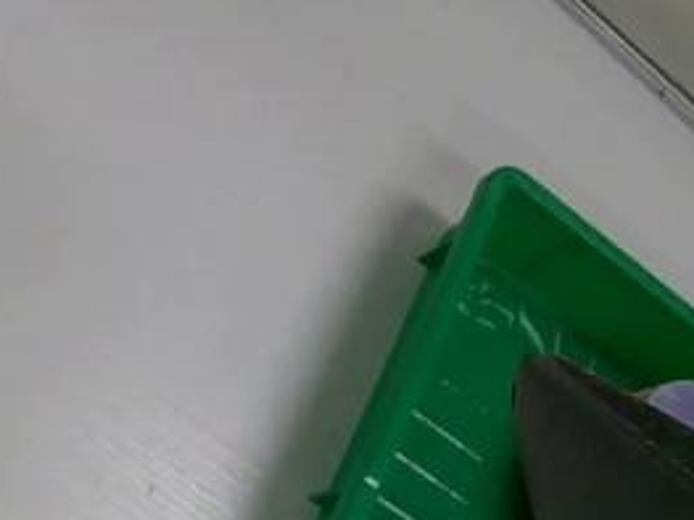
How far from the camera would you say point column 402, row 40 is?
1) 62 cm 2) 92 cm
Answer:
1
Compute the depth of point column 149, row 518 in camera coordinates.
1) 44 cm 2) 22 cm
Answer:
1
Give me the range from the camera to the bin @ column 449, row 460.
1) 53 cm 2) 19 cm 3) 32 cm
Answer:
1
